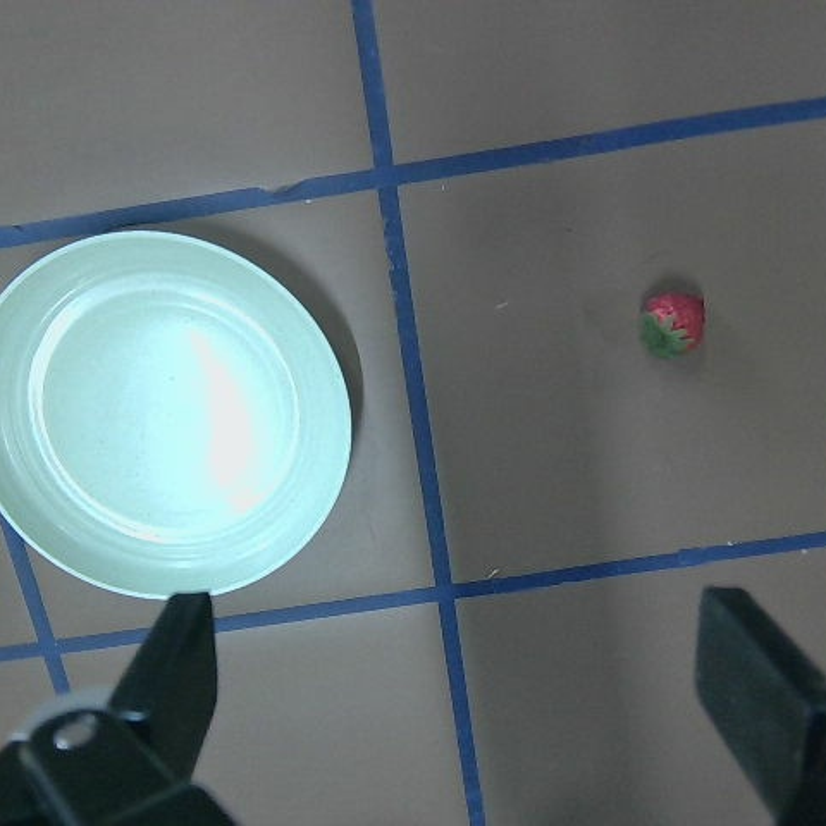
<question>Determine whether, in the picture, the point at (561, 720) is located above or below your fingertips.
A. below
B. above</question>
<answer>A. below</answer>
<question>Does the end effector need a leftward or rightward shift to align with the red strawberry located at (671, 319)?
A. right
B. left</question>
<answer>A. right</answer>
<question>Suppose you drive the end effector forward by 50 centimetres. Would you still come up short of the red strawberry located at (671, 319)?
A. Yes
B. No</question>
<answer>B. No</answer>
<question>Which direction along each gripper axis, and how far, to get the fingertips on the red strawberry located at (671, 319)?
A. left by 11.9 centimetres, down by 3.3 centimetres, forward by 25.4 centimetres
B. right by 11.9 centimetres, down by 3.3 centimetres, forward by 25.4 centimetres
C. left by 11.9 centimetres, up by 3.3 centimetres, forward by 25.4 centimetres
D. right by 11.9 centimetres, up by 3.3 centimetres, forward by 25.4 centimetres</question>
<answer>D. right by 11.9 centimetres, up by 3.3 centimetres, forward by 25.4 centimetres</answer>
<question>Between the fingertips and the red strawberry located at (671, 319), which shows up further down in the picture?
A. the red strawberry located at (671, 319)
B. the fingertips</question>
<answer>B. the fingertips</answer>
